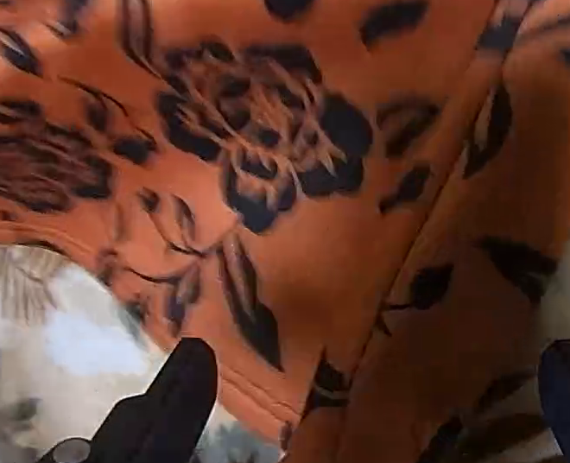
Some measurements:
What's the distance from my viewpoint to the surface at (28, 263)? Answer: About 13.4 inches from the camera.
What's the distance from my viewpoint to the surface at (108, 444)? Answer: About 3.2 inches from the camera.
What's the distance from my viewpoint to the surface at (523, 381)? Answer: About 5.3 inches from the camera.
